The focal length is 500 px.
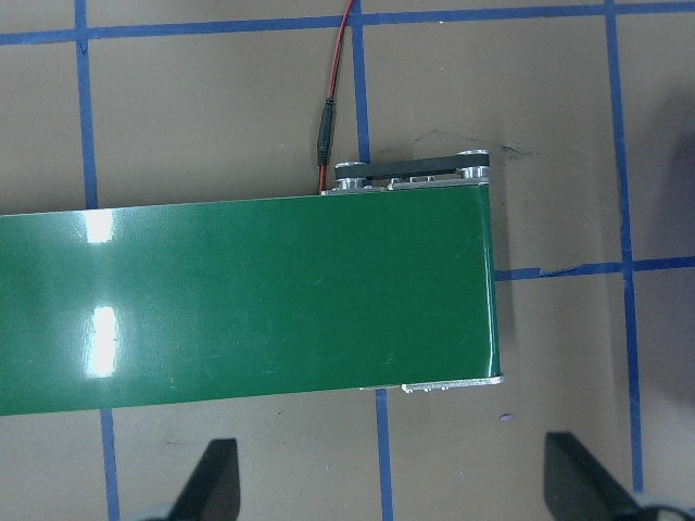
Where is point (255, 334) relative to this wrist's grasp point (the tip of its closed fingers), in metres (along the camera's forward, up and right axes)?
(0.227, 0.000, -0.086)

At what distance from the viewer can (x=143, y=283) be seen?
15.03 inches

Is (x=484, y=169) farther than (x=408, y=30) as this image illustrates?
No

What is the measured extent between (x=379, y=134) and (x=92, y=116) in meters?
0.253

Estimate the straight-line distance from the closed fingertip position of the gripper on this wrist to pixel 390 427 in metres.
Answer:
0.315

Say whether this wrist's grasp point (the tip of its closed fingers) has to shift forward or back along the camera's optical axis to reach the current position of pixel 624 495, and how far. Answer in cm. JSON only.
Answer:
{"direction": "back", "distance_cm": 4.8}

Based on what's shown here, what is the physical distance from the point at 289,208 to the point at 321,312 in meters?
0.084

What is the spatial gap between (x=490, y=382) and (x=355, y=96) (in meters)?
0.272

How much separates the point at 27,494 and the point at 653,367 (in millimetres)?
583

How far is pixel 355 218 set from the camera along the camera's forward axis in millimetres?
389

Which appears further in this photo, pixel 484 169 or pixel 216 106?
pixel 216 106

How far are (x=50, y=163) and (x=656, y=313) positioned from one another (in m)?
0.569

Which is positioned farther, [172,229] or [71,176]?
[71,176]

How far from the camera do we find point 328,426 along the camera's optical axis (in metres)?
0.456

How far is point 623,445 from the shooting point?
47.3 cm

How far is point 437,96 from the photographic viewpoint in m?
0.457

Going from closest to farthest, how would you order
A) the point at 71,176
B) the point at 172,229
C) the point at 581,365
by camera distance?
the point at 172,229 < the point at 71,176 < the point at 581,365

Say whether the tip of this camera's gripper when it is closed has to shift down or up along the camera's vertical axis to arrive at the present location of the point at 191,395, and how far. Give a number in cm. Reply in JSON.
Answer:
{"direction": "down", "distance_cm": 4.6}

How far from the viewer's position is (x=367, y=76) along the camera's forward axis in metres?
0.453

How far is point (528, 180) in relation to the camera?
0.464m

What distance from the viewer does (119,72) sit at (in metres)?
0.441

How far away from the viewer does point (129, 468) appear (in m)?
0.446

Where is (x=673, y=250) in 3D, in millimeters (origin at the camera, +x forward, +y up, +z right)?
(473, 7, 302)

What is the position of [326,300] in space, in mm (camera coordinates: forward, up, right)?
(390, -33, -21)

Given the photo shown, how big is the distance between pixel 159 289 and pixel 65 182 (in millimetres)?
149

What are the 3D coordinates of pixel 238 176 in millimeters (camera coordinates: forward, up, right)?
(448, 72, -103)

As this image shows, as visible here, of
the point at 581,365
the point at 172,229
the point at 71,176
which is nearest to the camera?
the point at 172,229
